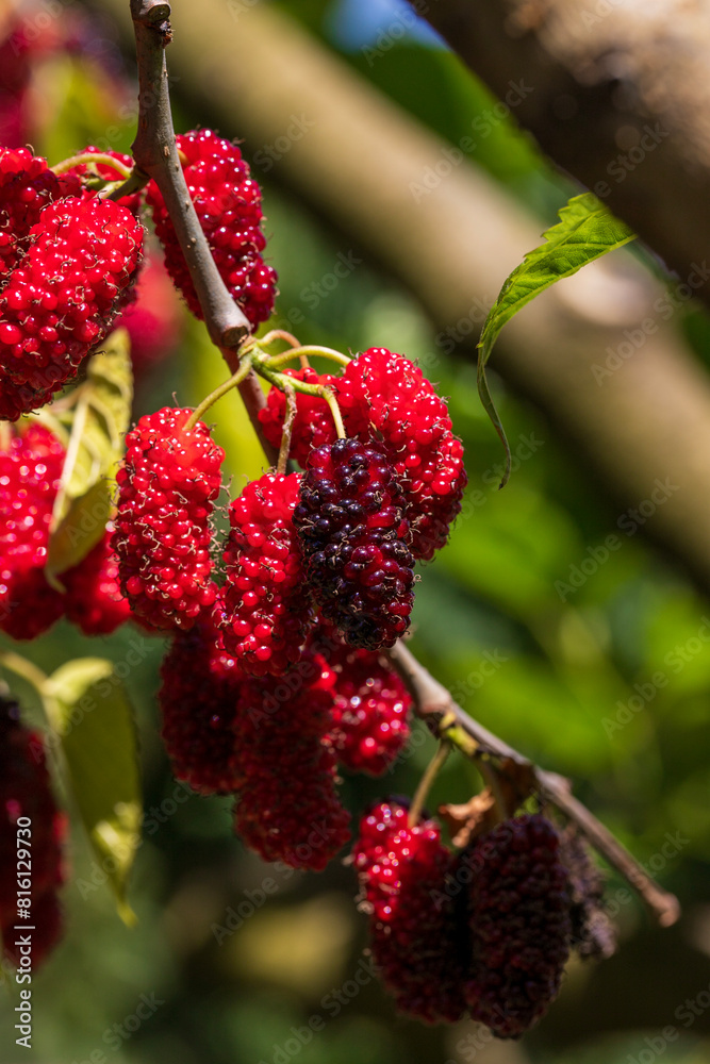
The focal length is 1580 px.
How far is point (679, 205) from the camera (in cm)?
13.2
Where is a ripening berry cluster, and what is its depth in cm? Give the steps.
Pixel: (291, 596)
Opposite edges: (248, 843), (350, 362)
Apparent span = sqrt((350 - 248)^2 + (843 - 362)^2) = 492 px
Physical span: about 5.1 cm
Depth = focal length * physical span / apparent span = 1580 * 5.1 / 492 = 16.4 cm
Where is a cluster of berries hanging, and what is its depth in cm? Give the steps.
Pixel: (471, 916)
Opposite edges: (356, 846), (562, 971)
Apparent span = sqrt((562 - 356)^2 + (971 - 846)^2) = 241 px
Physical span: about 2.9 cm
Depth = focal length * physical span / apparent span = 1580 * 2.9 / 241 = 19.0 cm
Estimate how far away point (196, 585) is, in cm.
16.4
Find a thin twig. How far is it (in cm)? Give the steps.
Pixel: (544, 781)
Opposite edges: (391, 653), (678, 911)
Apparent span = sqrt((678 - 391)^2 + (911 - 653)^2) = 386 px
Physical span: about 4.9 cm
Depth = focal length * physical span / apparent span = 1580 * 4.9 / 386 = 20.1 cm
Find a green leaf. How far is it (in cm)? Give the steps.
Pixel: (546, 269)
Opposite edges: (478, 393), (597, 199)
Apparent span = sqrt((597 - 478)^2 + (393 - 199)^2) = 228 px
Physical span: about 2.3 cm
Depth = focal length * physical span / apparent span = 1580 * 2.3 / 228 = 15.9 cm
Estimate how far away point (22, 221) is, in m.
0.160
